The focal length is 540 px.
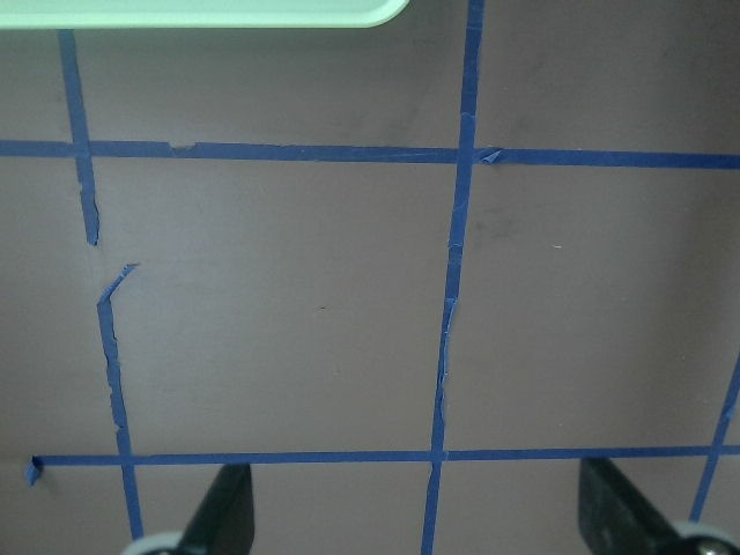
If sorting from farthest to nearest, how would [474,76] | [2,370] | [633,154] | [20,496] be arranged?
1. [20,496]
2. [2,370]
3. [633,154]
4. [474,76]

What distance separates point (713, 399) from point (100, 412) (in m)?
0.481

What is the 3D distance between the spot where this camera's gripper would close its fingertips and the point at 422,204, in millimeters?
229

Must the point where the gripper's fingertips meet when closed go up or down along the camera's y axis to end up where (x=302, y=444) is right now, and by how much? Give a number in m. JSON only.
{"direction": "down", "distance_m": 0.072}

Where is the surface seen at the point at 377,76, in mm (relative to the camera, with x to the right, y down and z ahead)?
(4, -125, 331)

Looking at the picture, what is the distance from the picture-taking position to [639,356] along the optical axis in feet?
1.355

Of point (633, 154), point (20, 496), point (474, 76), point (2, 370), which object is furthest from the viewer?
point (20, 496)

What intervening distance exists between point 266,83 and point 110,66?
0.304 feet

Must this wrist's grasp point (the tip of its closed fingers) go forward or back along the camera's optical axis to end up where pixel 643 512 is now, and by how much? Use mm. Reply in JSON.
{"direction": "back", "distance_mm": 46}

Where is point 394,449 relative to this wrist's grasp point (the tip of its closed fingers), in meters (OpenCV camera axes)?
(0.006, 0.078, 0.269)

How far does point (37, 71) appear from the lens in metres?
0.319

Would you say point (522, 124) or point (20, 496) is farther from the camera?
point (20, 496)

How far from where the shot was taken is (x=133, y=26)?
11.66 inches

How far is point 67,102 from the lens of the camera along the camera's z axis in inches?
12.81

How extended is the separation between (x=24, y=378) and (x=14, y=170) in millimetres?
152

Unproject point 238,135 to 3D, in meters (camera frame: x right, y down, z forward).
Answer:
(-0.084, -0.091, 0.339)

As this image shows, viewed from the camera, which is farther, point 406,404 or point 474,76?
point 406,404

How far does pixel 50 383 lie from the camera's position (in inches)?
15.38

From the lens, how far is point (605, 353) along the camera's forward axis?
410 mm

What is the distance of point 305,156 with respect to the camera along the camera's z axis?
0.345 m

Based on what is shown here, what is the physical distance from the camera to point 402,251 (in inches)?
14.64

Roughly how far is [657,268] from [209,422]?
1.153ft

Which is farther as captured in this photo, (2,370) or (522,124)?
(2,370)

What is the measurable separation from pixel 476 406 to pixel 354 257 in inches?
6.15

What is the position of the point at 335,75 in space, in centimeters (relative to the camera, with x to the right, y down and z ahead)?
(-2.2, -12.5, 33.0)

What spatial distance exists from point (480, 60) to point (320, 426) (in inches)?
11.20

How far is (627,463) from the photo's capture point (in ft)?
1.471
